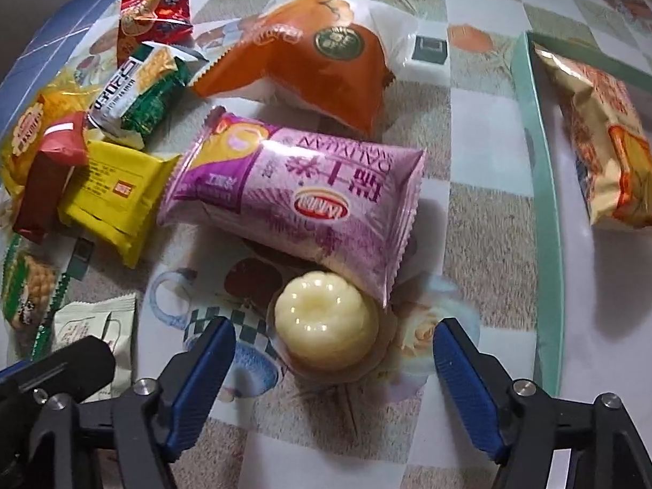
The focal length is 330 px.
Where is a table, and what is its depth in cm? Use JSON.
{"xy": [432, 487], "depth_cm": 10.1}
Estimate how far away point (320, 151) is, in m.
0.116
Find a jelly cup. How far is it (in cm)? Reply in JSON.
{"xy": [326, 329], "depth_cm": 9.6}
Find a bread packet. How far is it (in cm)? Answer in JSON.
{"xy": [293, 198], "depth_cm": 10.9}
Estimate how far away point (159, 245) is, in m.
0.150
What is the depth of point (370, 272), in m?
0.107
